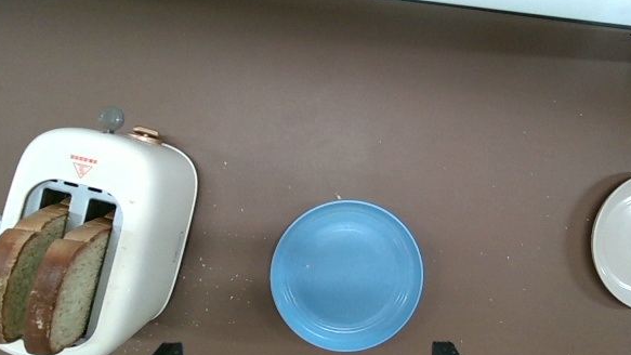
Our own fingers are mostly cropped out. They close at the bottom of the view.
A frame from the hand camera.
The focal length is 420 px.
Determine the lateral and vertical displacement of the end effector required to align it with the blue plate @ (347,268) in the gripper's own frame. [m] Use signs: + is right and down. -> [+0.026, +0.075]
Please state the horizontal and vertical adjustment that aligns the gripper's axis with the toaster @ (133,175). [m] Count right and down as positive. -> [-0.177, -0.057]
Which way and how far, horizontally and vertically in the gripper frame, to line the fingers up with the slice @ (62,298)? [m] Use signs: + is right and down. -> [-0.207, +0.037]
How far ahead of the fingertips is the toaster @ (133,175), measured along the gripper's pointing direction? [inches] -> 8.9
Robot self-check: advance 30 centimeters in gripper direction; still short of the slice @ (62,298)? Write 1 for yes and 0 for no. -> 0
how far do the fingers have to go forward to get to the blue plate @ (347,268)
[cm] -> 39.2
